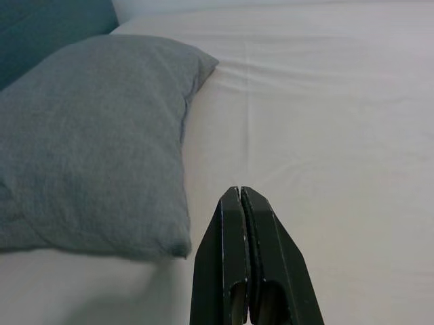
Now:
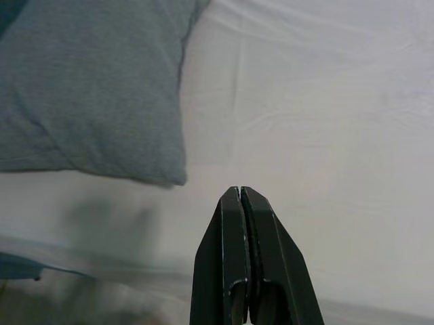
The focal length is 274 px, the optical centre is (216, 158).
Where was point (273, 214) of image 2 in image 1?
on the gripper
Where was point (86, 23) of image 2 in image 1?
[78, 77]
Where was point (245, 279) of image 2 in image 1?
on the gripper
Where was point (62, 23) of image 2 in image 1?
[53, 79]
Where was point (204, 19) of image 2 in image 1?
[209, 84]
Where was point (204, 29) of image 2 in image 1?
[209, 92]
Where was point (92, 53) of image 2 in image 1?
[80, 103]
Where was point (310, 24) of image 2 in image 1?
[320, 81]
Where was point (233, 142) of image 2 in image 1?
hidden
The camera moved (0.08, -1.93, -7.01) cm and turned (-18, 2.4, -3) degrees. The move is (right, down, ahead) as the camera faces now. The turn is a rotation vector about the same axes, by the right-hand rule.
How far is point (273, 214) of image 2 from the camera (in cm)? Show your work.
Match in image 1: it moves with the camera, so can't triangulate
Depth ≈ 8.3 cm
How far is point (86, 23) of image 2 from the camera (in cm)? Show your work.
Match in image 1: (78, 77)
Lens distortion: small
With the camera's turn undone = (78, 77) rotated by (18, -2.4, 3) degrees = (46, -43)
Disparity in y = -43 - 23 = -66 px
Pixels from centre = -43 - 158 = -201 px
Depth = (focal length · move down - pixels from centre · move ahead) / disparity = (274 · (-1.93) - (-201) · (-7.01)) / (-66) = (-528.82 - 1409.01) / (-66) = -1937.83 / (-66) = 29.4 cm
